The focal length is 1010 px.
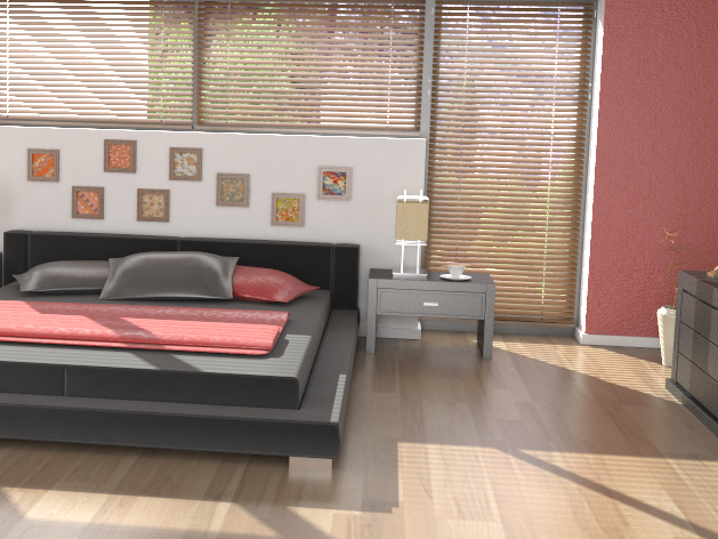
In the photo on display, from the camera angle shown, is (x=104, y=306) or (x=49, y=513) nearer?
(x=49, y=513)

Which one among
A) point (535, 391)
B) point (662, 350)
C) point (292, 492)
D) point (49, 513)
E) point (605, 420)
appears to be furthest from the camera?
point (662, 350)

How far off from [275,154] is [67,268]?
1418 millimetres

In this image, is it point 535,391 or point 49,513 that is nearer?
point 49,513

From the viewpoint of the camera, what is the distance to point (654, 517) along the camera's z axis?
11.5 ft

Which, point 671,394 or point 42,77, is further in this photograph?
point 42,77

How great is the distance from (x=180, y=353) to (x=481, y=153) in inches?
110

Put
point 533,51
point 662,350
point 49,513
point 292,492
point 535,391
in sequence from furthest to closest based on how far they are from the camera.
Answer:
point 533,51
point 662,350
point 535,391
point 292,492
point 49,513

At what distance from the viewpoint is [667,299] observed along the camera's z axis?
6203mm

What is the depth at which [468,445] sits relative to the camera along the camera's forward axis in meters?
4.17

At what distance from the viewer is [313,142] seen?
603 centimetres

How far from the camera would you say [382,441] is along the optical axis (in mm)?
4164

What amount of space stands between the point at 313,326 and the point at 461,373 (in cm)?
94

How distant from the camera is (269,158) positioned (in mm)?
6052

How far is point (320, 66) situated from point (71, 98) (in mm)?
1620

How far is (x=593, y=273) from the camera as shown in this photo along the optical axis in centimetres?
619

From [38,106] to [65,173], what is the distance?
562 millimetres

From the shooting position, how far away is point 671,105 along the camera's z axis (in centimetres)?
604

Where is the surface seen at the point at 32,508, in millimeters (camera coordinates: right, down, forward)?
(-1065, 781, 3266)

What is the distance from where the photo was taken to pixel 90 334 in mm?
4266

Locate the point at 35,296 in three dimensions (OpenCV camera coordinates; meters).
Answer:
(-1.73, 0.15, 5.33)

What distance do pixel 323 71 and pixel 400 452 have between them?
302 centimetres

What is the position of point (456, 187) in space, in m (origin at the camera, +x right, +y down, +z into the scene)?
(0.60, -0.51, 6.31)
